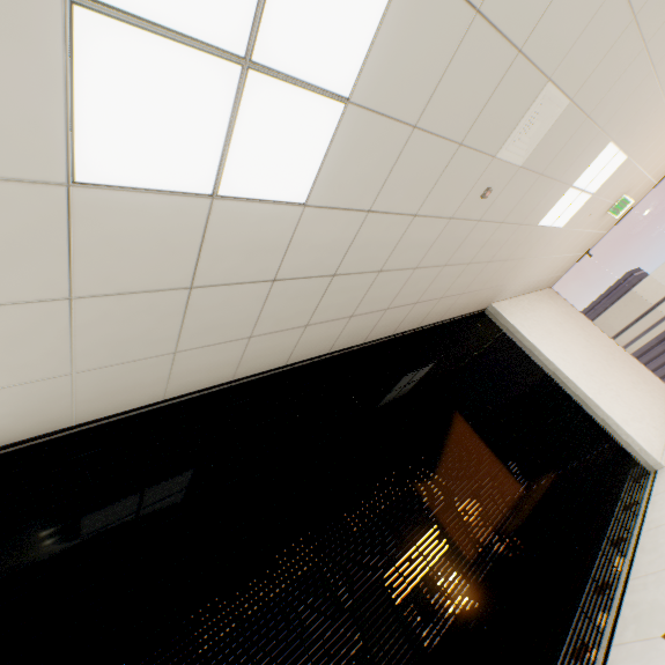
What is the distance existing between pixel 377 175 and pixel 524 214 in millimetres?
2474

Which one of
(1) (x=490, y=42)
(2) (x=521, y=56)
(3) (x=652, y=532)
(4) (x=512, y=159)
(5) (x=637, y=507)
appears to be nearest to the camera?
(1) (x=490, y=42)

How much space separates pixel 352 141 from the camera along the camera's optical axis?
178 centimetres

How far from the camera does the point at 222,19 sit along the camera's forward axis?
1.14 meters

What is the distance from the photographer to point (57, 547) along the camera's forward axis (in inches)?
71.0

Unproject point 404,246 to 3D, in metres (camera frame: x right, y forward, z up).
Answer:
(0.55, 2.83, 0.65)

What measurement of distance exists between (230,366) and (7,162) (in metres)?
1.72

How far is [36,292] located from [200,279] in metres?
0.65

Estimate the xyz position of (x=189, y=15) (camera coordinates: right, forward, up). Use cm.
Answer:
(-41, 109, 91)

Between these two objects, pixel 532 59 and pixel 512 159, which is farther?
pixel 512 159

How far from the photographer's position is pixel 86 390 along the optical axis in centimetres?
198

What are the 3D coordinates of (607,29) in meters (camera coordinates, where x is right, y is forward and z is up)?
(1.70, 2.29, 1.87)

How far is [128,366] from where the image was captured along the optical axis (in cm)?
203

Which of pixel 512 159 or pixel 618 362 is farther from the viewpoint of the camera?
pixel 618 362

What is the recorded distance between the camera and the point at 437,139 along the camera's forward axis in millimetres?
2126

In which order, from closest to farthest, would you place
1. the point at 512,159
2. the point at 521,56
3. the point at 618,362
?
1. the point at 521,56
2. the point at 512,159
3. the point at 618,362

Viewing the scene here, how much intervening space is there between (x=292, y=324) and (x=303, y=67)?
1.62 meters

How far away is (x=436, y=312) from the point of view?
14.8 ft

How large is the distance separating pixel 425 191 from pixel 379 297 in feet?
3.41

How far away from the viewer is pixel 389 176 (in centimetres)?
212

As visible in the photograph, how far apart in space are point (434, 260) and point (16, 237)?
9.46 feet

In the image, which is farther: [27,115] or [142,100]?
[142,100]

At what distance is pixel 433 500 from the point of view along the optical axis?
9.56 feet
